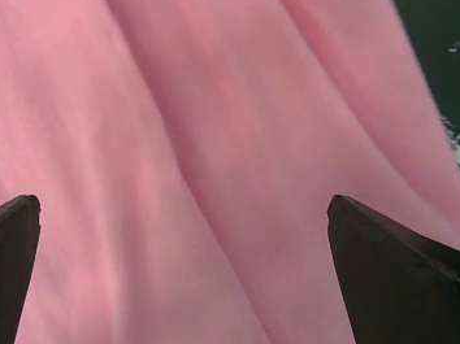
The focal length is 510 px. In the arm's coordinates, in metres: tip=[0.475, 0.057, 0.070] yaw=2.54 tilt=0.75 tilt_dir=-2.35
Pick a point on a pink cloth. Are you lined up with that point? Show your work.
Pink cloth: at (134, 26)
Going straight down, the gripper lands at: (161, 174)
Error right in the picture ≈ -0.009 m
Error up in the picture ≈ 0.057 m
Picture right, in the arm's axes = (cos(yaw), sin(yaw)) = (cos(2.54), sin(2.54)) = (-0.824, 0.566)
Picture up, in the arm's axes = (-sin(yaw), cos(yaw)) = (-0.566, -0.824)
Move = error right · picture right + error up · picture up = -0.009 · (-0.824, 0.566) + 0.057 · (-0.566, -0.824) = (-0.025, -0.052) m
Goal = tip + move = (0.475, 0.057) + (-0.025, -0.052) = (0.450, 0.005) m
Length of the move = √((-0.025)² + (-0.052)²) = 0.058 m
Lined up (within 0.02 m)? 0.058 ≥ 0.02, so no
